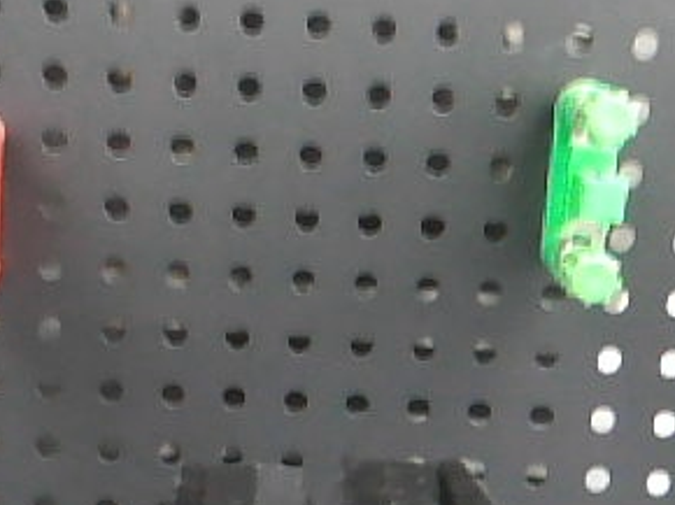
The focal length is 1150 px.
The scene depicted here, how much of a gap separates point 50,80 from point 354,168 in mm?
81

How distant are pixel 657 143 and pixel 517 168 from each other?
0.036 meters

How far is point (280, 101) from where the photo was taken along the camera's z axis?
29.4 centimetres

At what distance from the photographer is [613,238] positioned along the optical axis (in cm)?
30.0

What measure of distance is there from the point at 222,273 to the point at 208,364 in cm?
2.5

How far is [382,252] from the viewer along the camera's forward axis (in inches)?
11.83

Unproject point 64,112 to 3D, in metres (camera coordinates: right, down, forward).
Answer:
(-0.070, -0.035, 0.292)

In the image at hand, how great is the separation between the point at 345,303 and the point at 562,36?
88 mm

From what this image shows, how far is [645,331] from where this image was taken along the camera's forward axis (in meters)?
0.304

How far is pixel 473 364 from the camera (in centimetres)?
30.5

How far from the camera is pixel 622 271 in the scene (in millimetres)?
302

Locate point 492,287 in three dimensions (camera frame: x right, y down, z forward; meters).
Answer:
(0.041, 0.009, 0.305)

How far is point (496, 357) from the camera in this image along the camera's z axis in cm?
30.5

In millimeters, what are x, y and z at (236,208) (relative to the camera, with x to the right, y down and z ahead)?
(-27, -12, 302)

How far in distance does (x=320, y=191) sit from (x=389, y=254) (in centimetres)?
2.5

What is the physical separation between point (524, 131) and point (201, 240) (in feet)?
0.288

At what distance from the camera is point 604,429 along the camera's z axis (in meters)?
0.310

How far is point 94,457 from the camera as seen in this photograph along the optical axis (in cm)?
30.7
